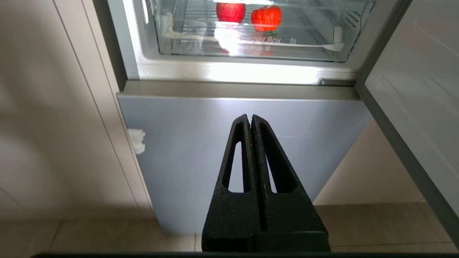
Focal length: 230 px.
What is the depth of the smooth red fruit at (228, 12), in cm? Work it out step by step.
Actual span ≈ 7.0 cm
Endpoints: (216, 12), (245, 13)
Span in the image = √((245 − 216)² + (13 − 12)²) = 29 px
Distance = focal length × actual span / span in the image = 230 × 7.0 / 29 = 55.5 cm
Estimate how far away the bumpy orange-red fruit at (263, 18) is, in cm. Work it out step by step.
Actual span ≈ 7.5 cm
Endpoints: (251, 18), (282, 18)
Span in the image = 282 − 251 = 31 px
Distance = focal length × actual span / span in the image = 230 × 7.5 / 31 = 55.6 cm
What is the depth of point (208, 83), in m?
0.549
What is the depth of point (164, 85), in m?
0.532
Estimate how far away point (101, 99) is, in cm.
59.7
